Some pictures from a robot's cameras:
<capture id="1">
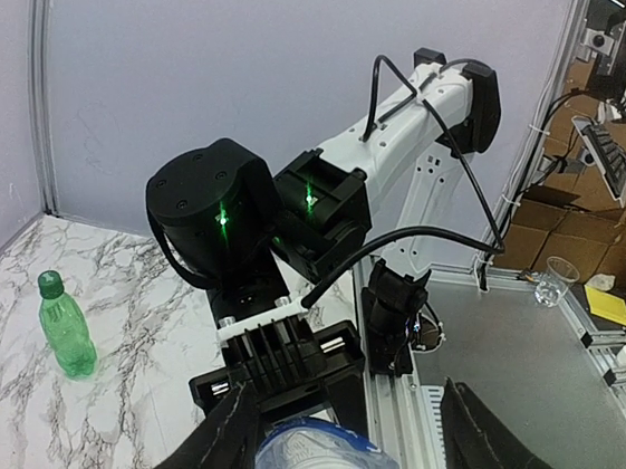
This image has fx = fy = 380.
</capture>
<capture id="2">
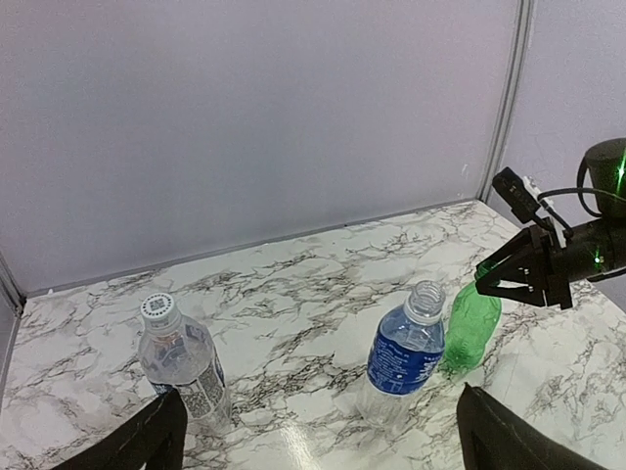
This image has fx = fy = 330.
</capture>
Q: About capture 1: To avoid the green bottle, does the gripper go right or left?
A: right
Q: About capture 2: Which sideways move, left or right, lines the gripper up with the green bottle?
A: right
